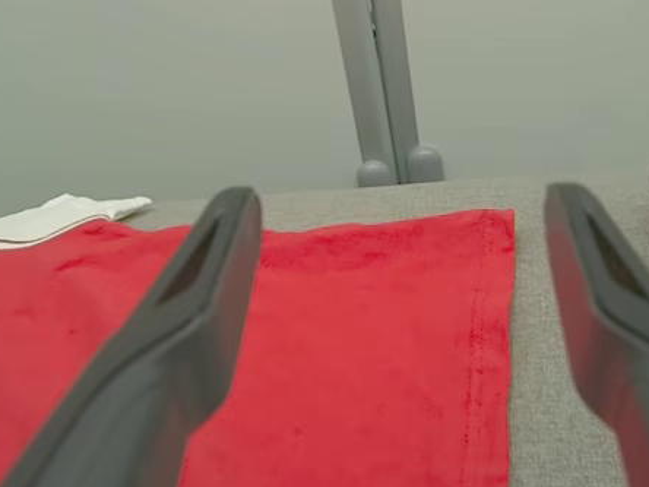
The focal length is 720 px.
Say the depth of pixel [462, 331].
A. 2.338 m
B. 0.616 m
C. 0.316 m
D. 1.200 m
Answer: C
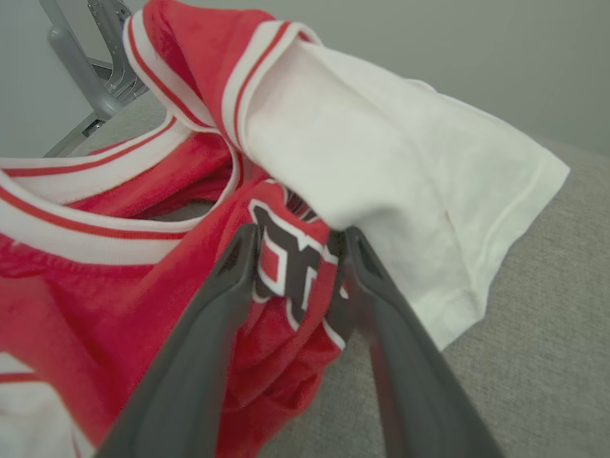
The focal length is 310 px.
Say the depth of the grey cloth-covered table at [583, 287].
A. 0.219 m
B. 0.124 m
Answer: B
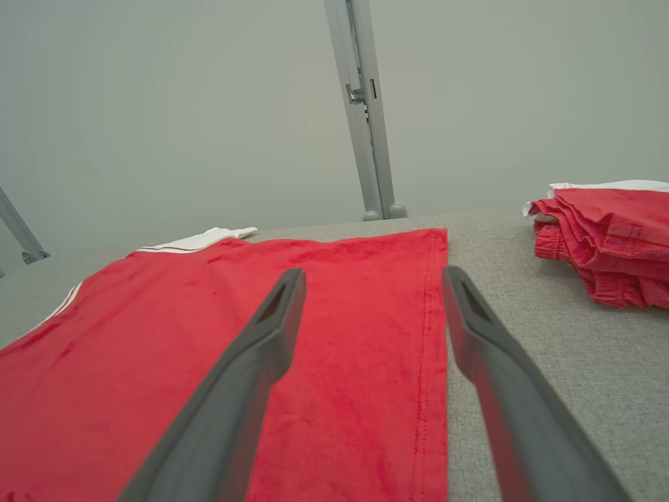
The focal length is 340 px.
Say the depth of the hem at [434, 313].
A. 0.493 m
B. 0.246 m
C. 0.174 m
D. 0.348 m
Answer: B
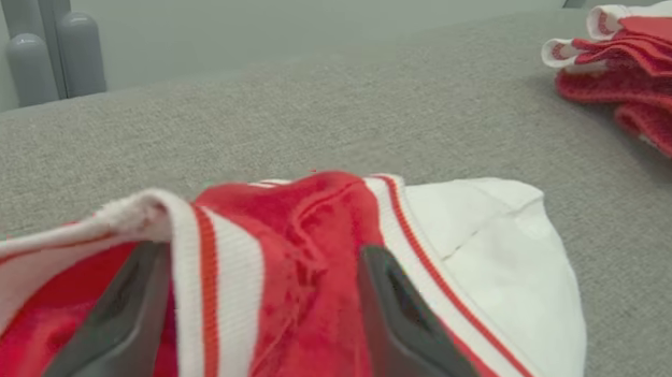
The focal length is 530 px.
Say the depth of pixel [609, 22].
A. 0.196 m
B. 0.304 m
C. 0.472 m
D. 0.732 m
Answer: B
